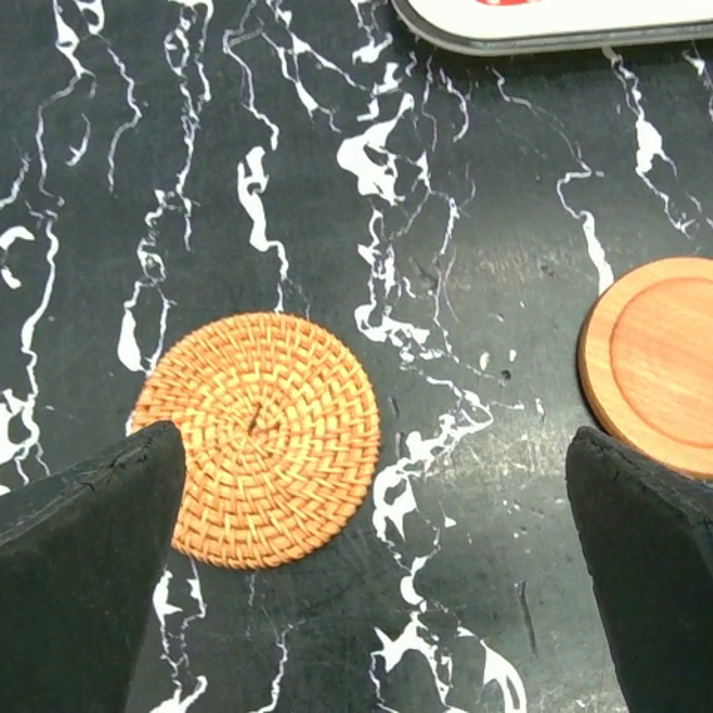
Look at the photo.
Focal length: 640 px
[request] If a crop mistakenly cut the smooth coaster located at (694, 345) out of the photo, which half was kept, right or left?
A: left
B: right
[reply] A
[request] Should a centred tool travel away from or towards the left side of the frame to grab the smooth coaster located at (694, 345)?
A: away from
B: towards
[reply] A
